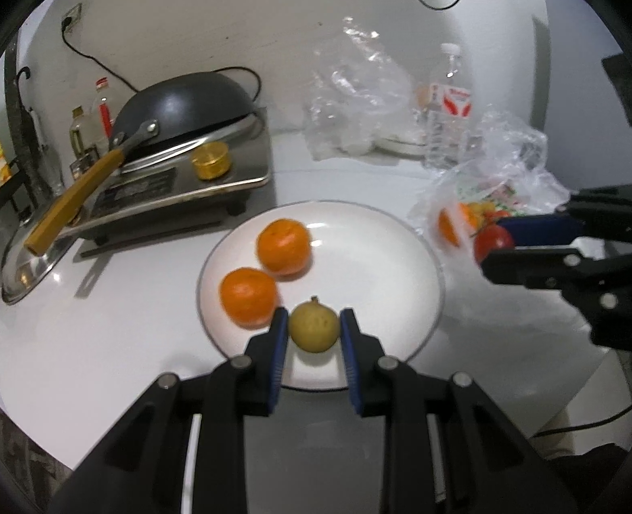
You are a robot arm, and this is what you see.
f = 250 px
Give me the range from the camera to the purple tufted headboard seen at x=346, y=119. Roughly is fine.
This photo doesn't show any purple tufted headboard.
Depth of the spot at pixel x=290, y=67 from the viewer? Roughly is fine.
476 millimetres
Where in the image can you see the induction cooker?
x=185, y=183
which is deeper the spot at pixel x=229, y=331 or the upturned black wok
The upturned black wok
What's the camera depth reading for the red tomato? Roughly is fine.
104 millimetres
